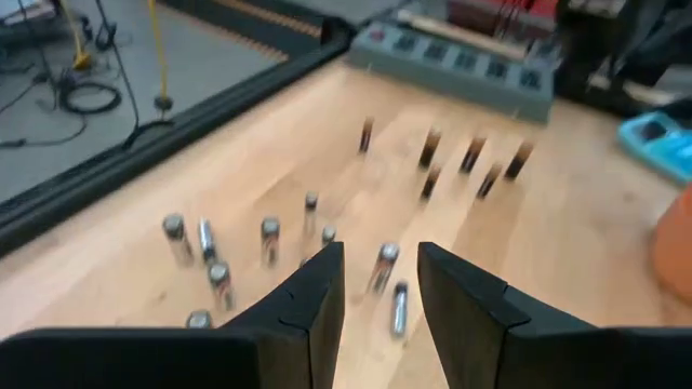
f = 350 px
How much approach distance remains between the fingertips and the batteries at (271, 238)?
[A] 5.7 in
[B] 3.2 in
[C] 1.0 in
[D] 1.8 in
[A]
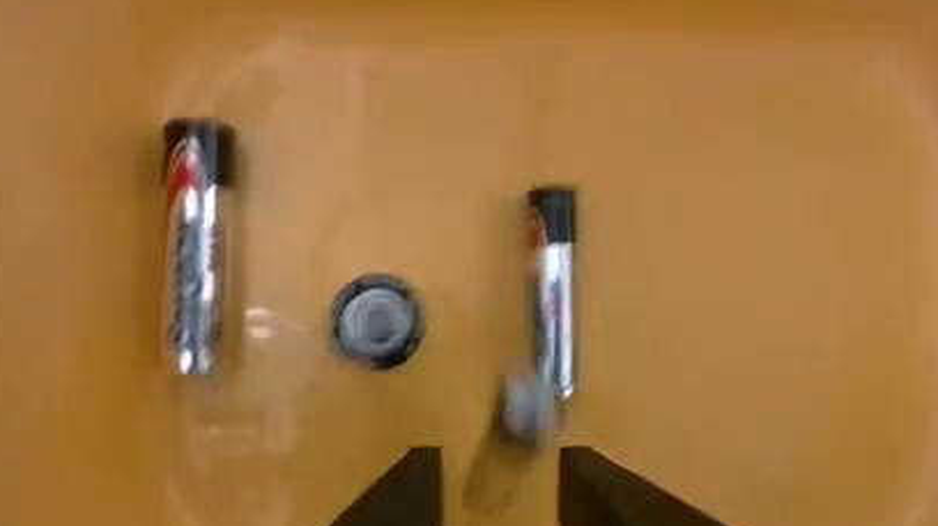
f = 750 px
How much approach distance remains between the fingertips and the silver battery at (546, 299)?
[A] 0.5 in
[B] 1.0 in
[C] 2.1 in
[C]
